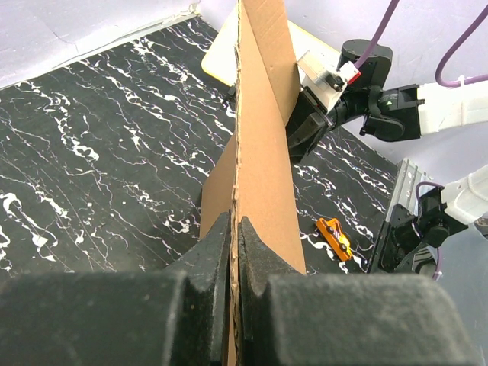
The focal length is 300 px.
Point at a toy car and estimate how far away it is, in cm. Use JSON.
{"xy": [331, 230], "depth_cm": 56.8}
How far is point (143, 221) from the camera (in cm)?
46.2
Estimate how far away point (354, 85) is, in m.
0.423
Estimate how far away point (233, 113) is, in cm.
67.4
